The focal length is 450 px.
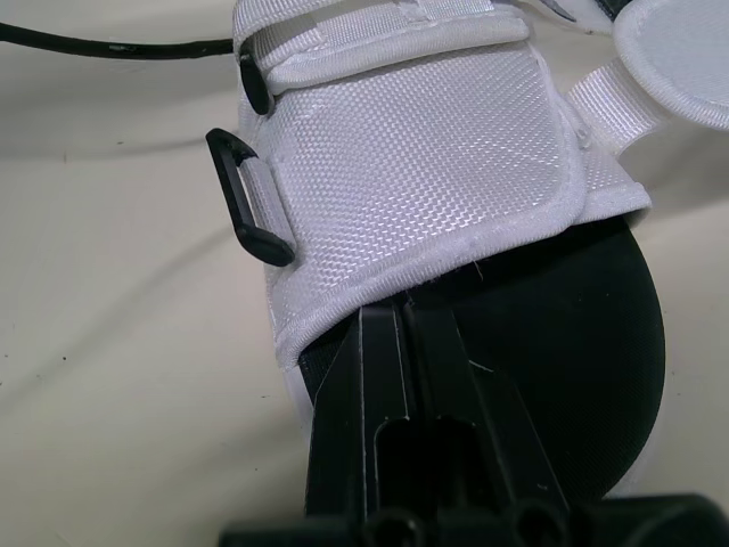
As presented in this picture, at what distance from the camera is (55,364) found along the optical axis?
11.4cm

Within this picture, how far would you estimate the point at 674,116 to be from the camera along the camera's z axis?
0.369 ft

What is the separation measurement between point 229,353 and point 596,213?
0.298ft

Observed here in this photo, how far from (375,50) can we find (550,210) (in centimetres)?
5.6

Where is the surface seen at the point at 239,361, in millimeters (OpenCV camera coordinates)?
(-31, 21, 109)

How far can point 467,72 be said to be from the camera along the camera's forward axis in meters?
0.11

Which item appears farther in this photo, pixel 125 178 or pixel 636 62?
pixel 125 178

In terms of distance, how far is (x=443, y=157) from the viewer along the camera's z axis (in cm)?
9.6

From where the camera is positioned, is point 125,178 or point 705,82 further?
point 125,178

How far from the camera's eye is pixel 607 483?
0.09 meters

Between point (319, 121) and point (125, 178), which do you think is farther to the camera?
point (125, 178)

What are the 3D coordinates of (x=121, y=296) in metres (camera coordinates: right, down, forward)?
(-0.070, 0.006, 0.126)

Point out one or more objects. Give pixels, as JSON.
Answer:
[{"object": "black cable", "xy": [115, 48]}]

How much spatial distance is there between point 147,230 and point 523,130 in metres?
0.12

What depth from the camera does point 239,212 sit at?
0.09 meters

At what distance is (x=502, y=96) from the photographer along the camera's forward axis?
104 millimetres

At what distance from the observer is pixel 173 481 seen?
0.302ft

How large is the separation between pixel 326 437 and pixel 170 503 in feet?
0.17
